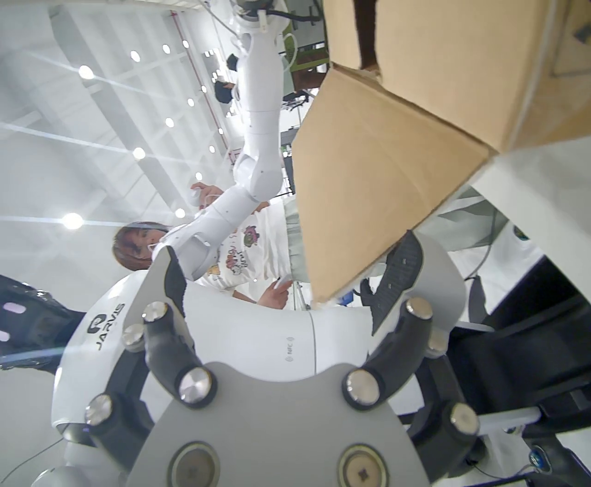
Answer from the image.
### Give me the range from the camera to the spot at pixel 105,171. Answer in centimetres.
376.6 cm.

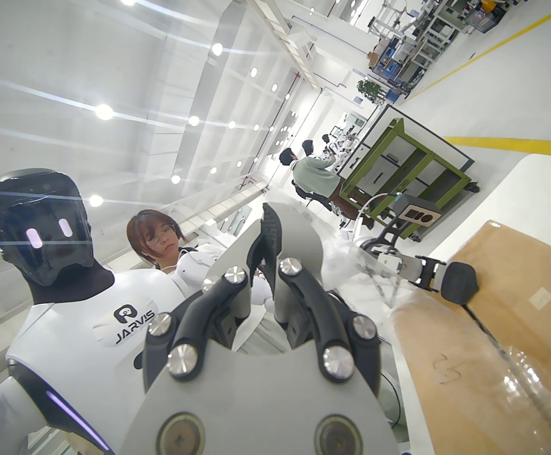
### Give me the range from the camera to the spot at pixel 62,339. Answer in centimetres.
29.0 cm.

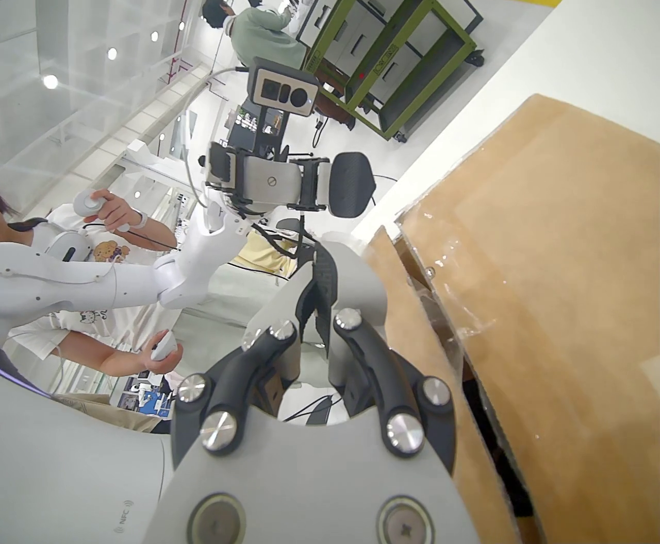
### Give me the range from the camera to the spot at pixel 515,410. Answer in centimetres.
9.8 cm.

